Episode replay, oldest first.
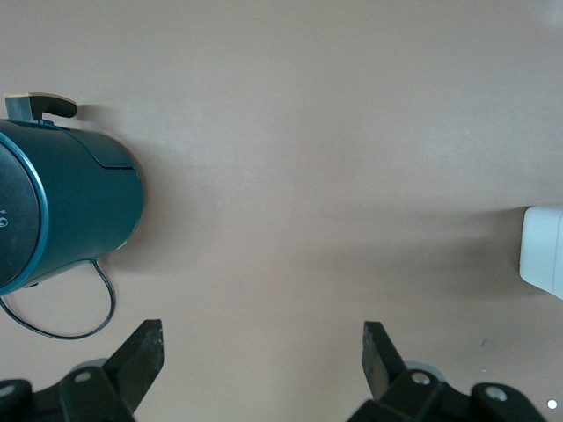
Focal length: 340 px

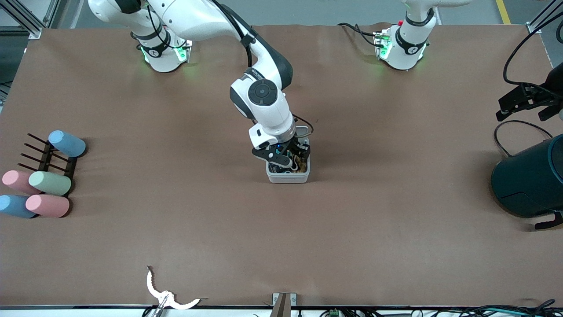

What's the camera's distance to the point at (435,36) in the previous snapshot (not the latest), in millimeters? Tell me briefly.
I'd estimate 586 mm.
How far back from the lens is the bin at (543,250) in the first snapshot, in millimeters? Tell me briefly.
Somewhere near 555 mm.
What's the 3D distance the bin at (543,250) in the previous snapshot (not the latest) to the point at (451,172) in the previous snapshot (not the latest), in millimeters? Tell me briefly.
I get 194 mm.
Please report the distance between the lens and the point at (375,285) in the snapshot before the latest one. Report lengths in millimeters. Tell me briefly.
Maybe 639 mm.
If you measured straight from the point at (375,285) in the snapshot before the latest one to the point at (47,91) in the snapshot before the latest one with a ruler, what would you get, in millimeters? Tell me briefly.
~692 mm
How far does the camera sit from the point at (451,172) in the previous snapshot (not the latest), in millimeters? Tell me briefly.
I'd estimate 613 mm.
